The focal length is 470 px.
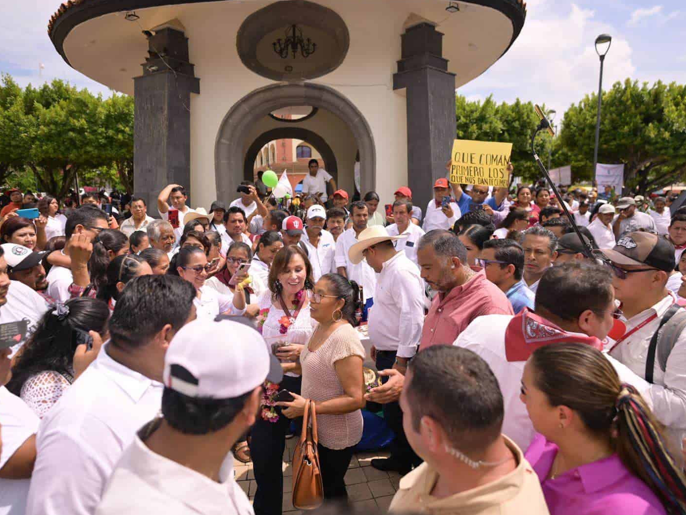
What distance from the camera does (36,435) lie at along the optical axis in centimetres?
159

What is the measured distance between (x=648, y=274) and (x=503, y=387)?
1037mm

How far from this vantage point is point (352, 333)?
2841 millimetres

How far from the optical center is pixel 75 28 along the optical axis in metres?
10.7

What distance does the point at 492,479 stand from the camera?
1301 millimetres

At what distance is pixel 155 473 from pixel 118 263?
250 cm

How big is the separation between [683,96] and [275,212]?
28.7 meters

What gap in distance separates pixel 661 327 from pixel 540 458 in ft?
3.45

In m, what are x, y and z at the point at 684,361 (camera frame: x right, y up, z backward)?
(1.49, -0.45, -2.10)

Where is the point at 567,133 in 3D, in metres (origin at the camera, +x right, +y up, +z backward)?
(14.46, 8.02, -30.93)

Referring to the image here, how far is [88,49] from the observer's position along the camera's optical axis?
12.2m

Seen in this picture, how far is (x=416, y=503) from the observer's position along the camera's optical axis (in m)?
1.37

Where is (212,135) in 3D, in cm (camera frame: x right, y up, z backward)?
(-322, 300, -1147)

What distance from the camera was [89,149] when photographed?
66.2 ft

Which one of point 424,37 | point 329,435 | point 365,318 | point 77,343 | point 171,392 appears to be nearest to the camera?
point 171,392

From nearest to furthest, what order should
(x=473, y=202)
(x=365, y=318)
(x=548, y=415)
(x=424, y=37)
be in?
(x=548, y=415), (x=365, y=318), (x=473, y=202), (x=424, y=37)

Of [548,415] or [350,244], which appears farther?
[350,244]

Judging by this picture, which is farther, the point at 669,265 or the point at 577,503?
the point at 669,265

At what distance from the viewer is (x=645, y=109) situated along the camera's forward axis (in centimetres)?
2647

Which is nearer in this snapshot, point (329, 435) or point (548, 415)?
point (548, 415)

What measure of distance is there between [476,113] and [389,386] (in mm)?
27754

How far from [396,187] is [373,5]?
423cm

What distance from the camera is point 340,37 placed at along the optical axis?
11.4m
